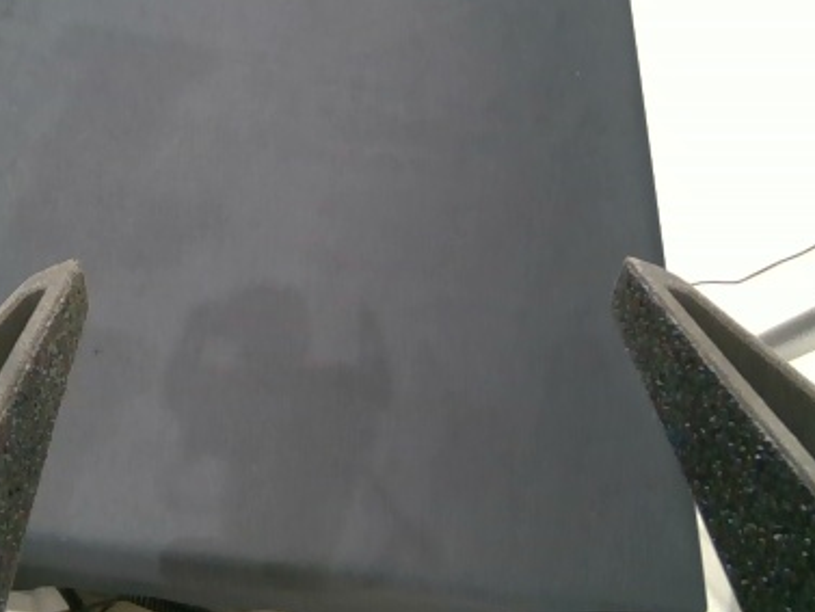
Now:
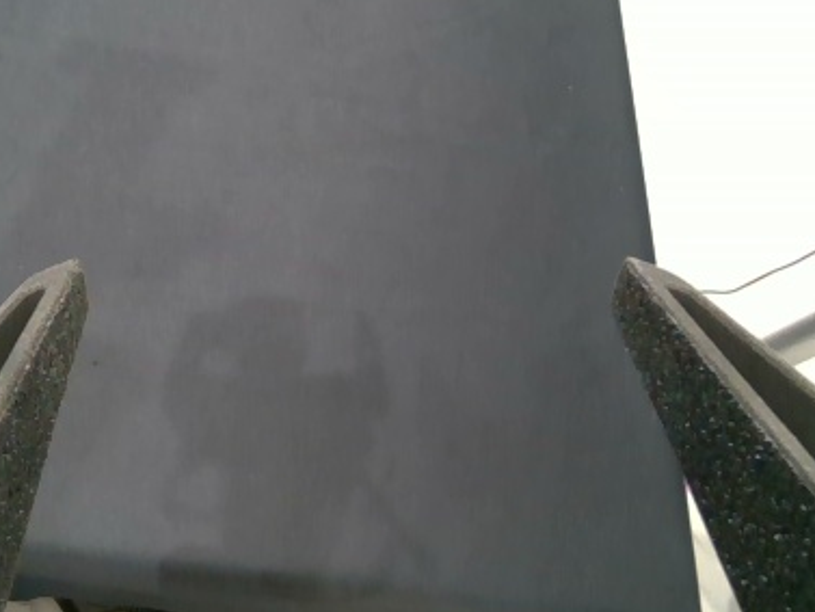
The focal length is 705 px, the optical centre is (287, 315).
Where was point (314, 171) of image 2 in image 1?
[318, 159]
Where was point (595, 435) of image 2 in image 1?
[601, 427]
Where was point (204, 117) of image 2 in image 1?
[206, 103]
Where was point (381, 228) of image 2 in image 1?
[386, 216]
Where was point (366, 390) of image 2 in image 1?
[370, 380]
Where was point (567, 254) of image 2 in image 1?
[574, 243]
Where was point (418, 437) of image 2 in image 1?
[422, 428]
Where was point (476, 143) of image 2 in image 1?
[482, 131]
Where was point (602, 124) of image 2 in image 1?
[610, 111]
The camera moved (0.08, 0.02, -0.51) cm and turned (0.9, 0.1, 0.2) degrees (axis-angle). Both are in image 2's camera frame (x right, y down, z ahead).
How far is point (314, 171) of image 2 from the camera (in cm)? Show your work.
In image 1: (318, 159)
Lens distortion: small
With the camera's turn undone = (318, 159) rotated by (-0.9, -0.1, -0.2) degrees = (316, 170)
Shift in x = 316 - 314 = 2 px, too small to triangulate
Depth by eye ≈ 48.3 cm
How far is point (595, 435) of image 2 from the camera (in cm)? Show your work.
In image 1: (601, 427)
Lens distortion: small
With the camera's turn undone = (601, 427) rotated by (-0.9, -0.1, -0.2) degrees = (601, 437)
Shift in x = 601 - 595 = 6 px, too small to triangulate
Depth by eye ≈ 43.4 cm
